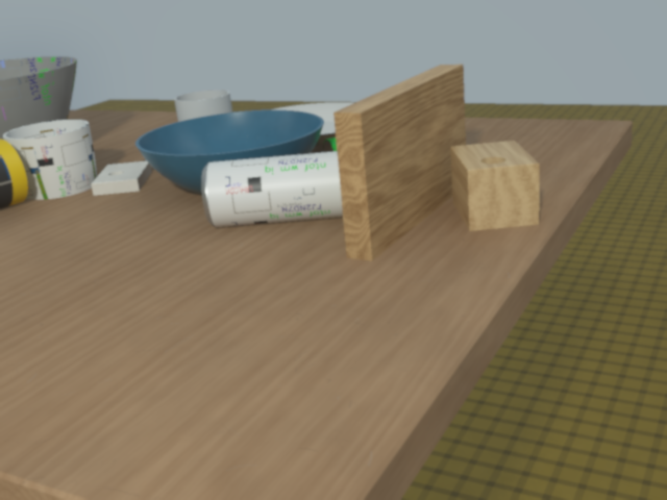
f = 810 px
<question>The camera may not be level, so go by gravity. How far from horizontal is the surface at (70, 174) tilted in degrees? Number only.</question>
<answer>87</answer>
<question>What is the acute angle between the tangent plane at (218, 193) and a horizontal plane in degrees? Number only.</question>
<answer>71</answer>
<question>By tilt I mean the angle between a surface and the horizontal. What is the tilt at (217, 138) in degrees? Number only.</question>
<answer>55</answer>
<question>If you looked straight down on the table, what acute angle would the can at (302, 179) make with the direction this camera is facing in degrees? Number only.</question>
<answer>88</answer>
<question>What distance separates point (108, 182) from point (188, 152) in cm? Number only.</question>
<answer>8.5</answer>
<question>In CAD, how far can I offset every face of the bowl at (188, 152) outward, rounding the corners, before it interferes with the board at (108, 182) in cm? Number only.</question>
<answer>2.7</answer>
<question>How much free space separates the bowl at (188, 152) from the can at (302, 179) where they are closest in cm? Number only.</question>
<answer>1.4</answer>
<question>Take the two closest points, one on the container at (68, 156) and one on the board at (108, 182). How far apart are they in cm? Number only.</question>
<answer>0.5</answer>
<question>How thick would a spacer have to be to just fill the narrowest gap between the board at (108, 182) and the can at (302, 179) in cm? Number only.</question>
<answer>13.7</answer>
